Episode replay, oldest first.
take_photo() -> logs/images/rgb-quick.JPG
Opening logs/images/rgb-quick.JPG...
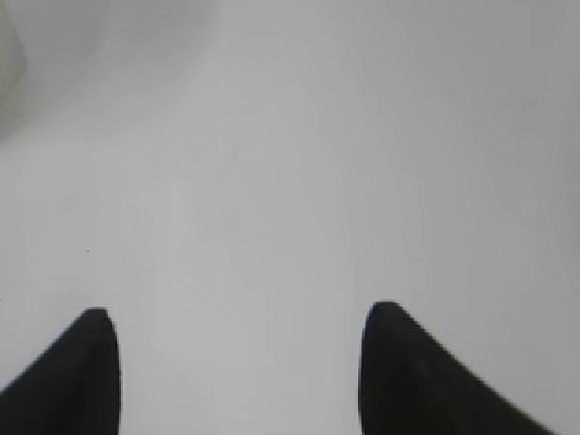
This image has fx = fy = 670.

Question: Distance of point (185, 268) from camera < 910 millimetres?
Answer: yes

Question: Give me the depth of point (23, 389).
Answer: around 87 millimetres

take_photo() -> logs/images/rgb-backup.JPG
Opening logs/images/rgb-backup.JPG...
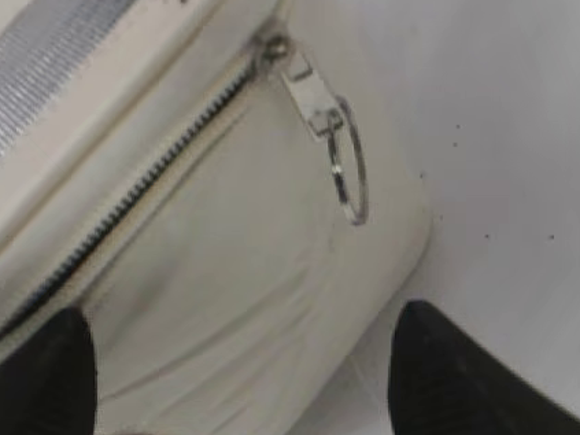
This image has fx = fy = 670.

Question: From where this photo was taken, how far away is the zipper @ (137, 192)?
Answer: around 115 millimetres

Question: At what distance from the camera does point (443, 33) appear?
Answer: around 252 millimetres

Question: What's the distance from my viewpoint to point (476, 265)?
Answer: around 213 millimetres

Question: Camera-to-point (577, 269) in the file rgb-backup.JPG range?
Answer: around 201 millimetres

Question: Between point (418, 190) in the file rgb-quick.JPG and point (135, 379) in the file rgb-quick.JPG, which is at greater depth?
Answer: point (418, 190) in the file rgb-quick.JPG

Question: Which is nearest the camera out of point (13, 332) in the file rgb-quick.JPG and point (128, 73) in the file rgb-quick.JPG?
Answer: point (13, 332) in the file rgb-quick.JPG

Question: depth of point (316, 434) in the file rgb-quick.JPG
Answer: around 344 millimetres

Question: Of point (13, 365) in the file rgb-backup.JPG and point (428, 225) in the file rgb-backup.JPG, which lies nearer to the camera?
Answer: point (13, 365) in the file rgb-backup.JPG

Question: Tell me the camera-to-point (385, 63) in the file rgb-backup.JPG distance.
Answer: around 256 millimetres

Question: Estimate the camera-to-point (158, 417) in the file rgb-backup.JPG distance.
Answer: around 158 millimetres

